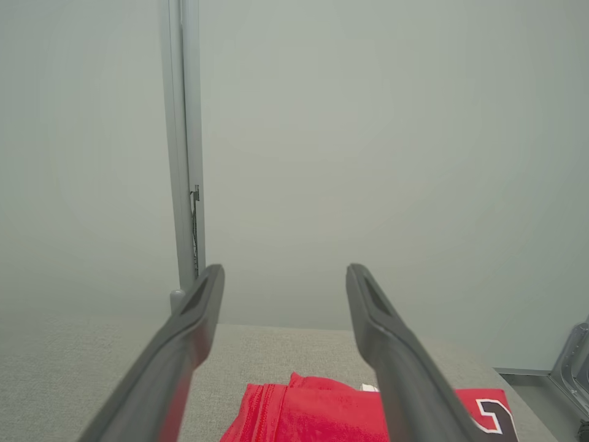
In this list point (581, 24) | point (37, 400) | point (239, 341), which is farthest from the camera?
point (581, 24)

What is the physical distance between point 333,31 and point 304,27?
0.05 meters

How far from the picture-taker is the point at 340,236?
686 mm

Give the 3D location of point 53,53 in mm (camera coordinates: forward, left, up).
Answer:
(573, 466, 326)

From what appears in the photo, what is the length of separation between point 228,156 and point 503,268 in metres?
0.67

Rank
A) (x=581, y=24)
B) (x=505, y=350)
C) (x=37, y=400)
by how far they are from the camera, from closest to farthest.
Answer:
1. (x=37, y=400)
2. (x=581, y=24)
3. (x=505, y=350)

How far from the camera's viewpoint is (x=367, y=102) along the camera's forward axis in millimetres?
610

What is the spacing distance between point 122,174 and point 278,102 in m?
0.36

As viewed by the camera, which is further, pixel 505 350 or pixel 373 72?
pixel 505 350

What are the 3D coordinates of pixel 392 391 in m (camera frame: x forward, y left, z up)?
(0.067, -0.023, -0.039)

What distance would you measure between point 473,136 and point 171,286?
0.74 meters

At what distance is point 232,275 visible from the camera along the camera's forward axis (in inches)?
27.99

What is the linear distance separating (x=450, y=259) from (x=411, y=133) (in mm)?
298

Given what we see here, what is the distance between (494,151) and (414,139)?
164mm

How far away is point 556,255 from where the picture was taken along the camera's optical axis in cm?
69.9

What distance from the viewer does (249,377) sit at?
1.063 feet

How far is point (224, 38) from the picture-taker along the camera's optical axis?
1.892 ft

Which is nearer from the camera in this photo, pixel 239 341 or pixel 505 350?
pixel 239 341

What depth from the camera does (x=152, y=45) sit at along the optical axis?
57.7 centimetres

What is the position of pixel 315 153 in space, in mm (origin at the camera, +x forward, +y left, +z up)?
(636, -42, 137)

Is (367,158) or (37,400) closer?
(37,400)

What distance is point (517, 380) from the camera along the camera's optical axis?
0.82 meters

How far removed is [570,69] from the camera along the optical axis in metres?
0.59
